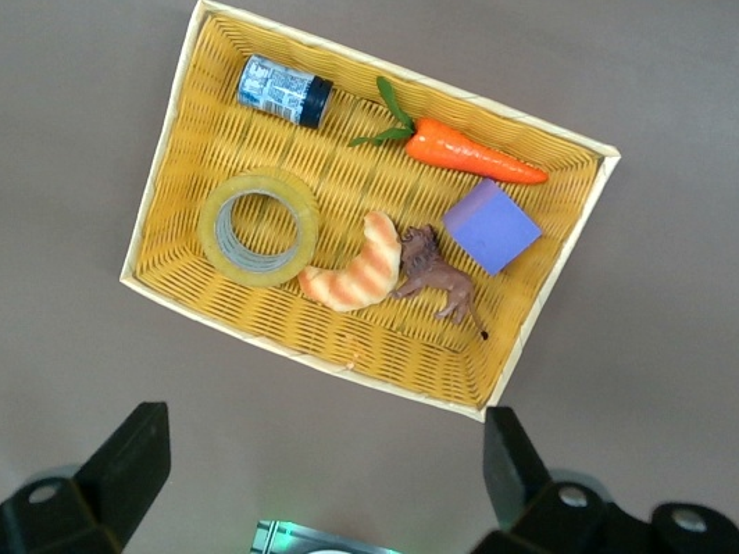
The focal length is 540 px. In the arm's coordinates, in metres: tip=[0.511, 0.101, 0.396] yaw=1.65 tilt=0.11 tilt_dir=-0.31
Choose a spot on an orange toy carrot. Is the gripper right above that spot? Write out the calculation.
Orange toy carrot: at (439, 145)
Going straight down, the gripper lands at: (368, 198)
Offset right in the picture ≈ 0.067 m
Offset up in the picture ≈ 0.056 m
Picture right, in the arm's axes = (cos(yaw), sin(yaw)) = (cos(1.65), sin(1.65)) = (-0.079, 0.997)
Picture up, in the arm's axes = (-sin(yaw), cos(yaw)) = (-0.997, -0.079)
Move = offset right * picture right + offset up * picture up = 0.067 * (-0.079, 0.997) + 0.056 * (-0.997, -0.079) = (-0.061, 0.062) m
Target = tip + move = (0.511, 0.101) + (-0.061, 0.062) = (0.450, 0.163) m
Length of the move = sqrt((-0.061)^2 + 0.062^2) = 0.087 m
Lined up (within 0.02 m)? 0.087 >= 0.02, so no
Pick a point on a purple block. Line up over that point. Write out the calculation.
Purple block: at (492, 228)
Going straight down, the gripper lands at: (368, 198)
Offset right in the picture ≈ 0.113 m
Offset up in the picture ≈ -0.017 m
Picture right, in the arm's axes = (cos(yaw), sin(yaw)) = (cos(1.65), sin(1.65)) = (-0.079, 0.997)
Picture up, in the arm's axes = (-sin(yaw), cos(yaw)) = (-0.997, -0.079)
Move = offset right * picture right + offset up * picture up = 0.113 * (-0.079, 0.997) + (-0.017) * (-0.997, -0.079) = (0.008, 0.114) m
Target = tip + move = (0.511, 0.101) + (0.008, 0.114) = (0.519, 0.215) m
Length of the move = sqrt(0.008^2 + 0.114^2) = 0.114 m
Lined up to begin with (within 0.02 m)? 0.114 >= 0.02, so no
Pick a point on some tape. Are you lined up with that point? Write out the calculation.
Tape: at (247, 268)
Going straight down, the gripper lands at: (368, 198)
Offset right in the picture ≈ -0.116 m
Offset up in the picture ≈ -0.060 m
Picture right, in the arm's axes = (cos(yaw), sin(yaw)) = (cos(1.65), sin(1.65)) = (-0.079, 0.997)
Picture up, in the arm's axes = (-sin(yaw), cos(yaw)) = (-0.997, -0.079)
Move = offset right * picture right + offset up * picture up = -0.116 * (-0.079, 0.997) + (-0.060) * (-0.997, -0.079) = (0.069, -0.111) m
Target = tip + move = (0.511, 0.101) + (0.069, -0.111) = (0.580, -0.010) m
Length of the move = sqrt(0.069^2 + (-0.111)^2) = 0.131 m
Lined up (within 0.02 m)? 0.131 >= 0.02, so no
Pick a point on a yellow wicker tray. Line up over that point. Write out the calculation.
Yellow wicker tray: at (389, 346)
Going straight down, the gripper lands at: (368, 198)
Offset right in the picture ≈ 0.020 m
Offset up in the picture ≈ -0.154 m
Picture right, in the arm's axes = (cos(yaw), sin(yaw)) = (cos(1.65), sin(1.65)) = (-0.079, 0.997)
Picture up, in the arm's axes = (-sin(yaw), cos(yaw)) = (-0.997, -0.079)
Move = offset right * picture right + offset up * picture up = 0.020 * (-0.079, 0.997) + (-0.154) * (-0.997, -0.079) = (0.152, 0.032) m
Target = tip + move = (0.511, 0.101) + (0.152, 0.032) = (0.663, 0.133) m
Length of the move = sqrt(0.152^2 + 0.032^2) = 0.155 m
Lined up to begin with (within 0.02 m)? 0.155 >= 0.02, so no
